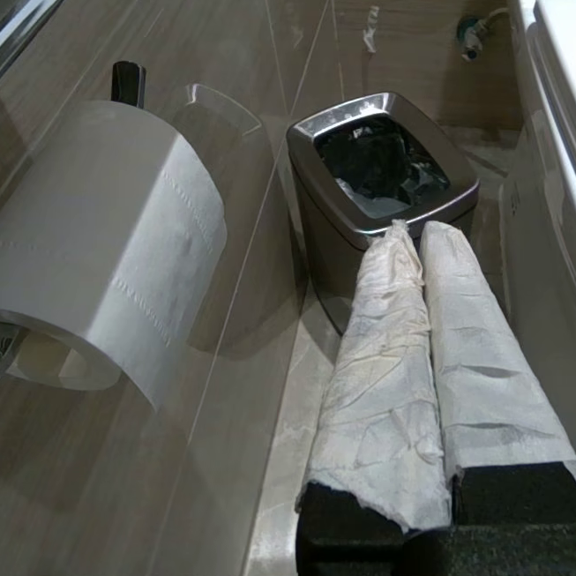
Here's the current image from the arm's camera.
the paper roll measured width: 3 in
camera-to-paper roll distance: 8 in
